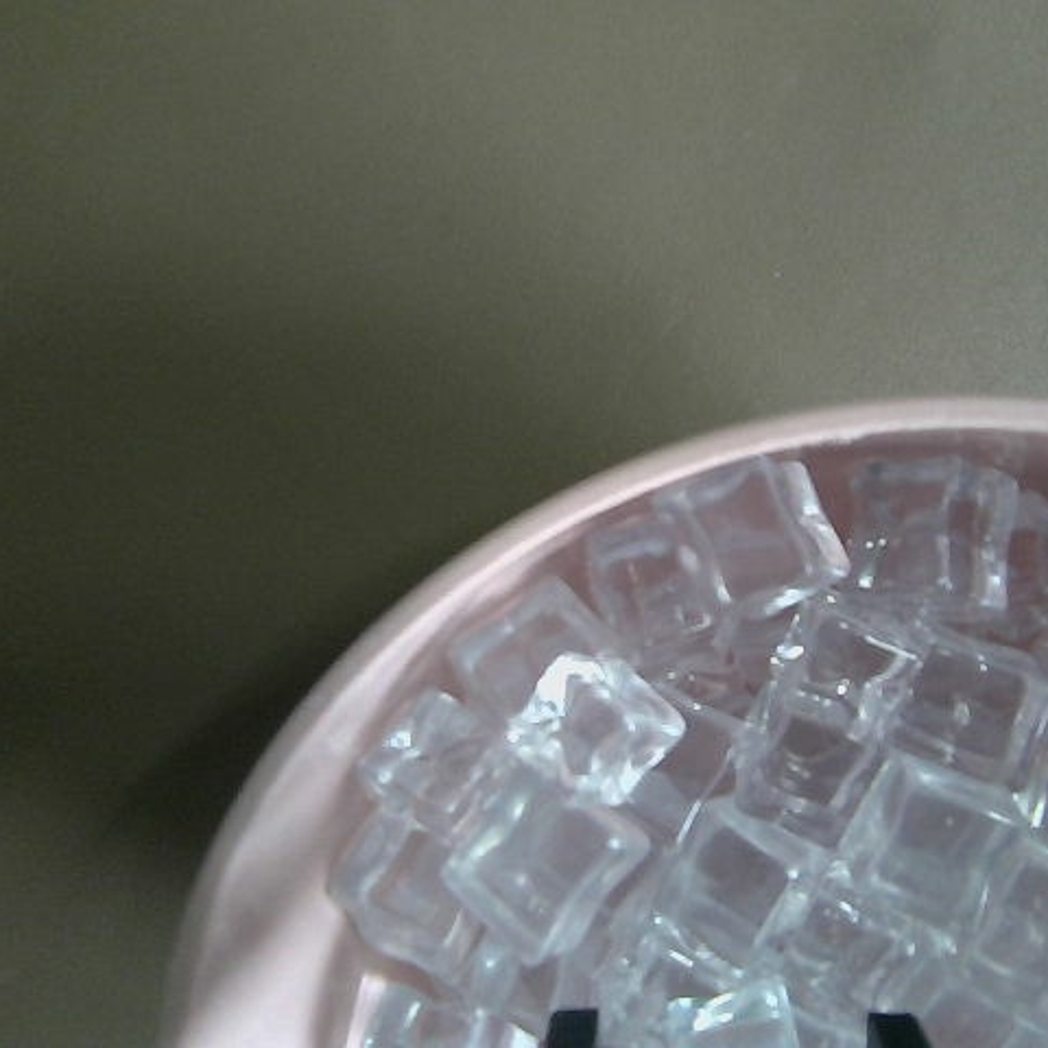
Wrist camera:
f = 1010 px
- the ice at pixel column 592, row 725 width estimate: 2.3cm.
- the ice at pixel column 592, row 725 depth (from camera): 16.0cm.
